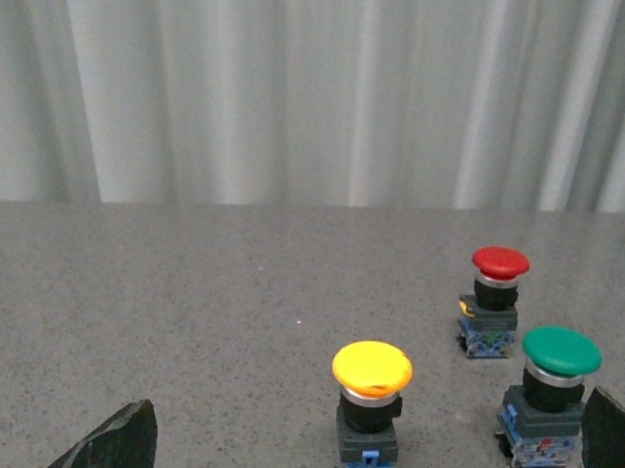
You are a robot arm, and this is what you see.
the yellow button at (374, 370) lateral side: Right
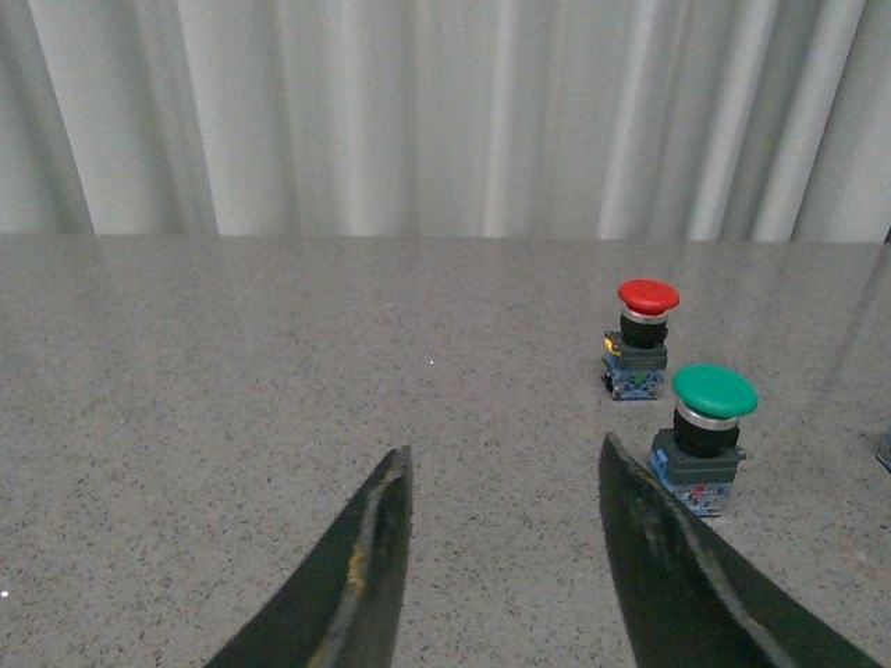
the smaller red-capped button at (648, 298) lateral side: Right
